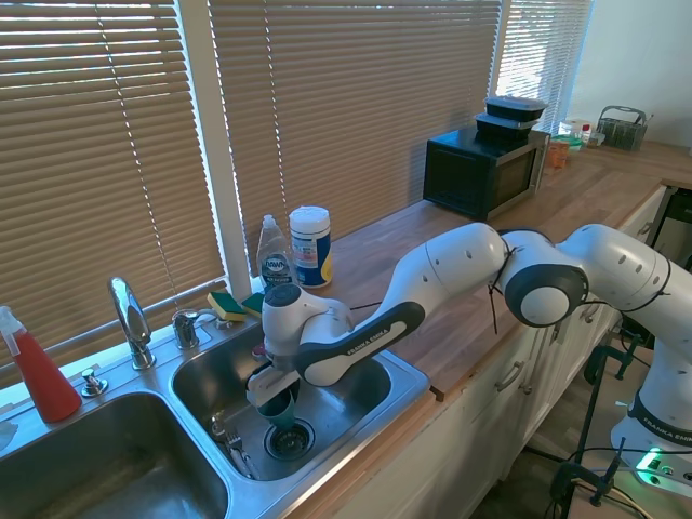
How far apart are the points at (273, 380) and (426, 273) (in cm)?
41.7
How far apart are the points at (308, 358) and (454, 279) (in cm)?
28.5
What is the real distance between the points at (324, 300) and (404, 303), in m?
0.20
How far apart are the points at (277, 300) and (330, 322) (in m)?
0.11
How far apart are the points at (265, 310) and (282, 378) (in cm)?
19.6
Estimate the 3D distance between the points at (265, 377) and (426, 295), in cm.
38.5
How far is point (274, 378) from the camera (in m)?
0.92
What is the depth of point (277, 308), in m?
0.81
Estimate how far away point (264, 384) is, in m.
0.90
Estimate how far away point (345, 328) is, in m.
0.83
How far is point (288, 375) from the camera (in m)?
0.95
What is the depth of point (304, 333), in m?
0.81
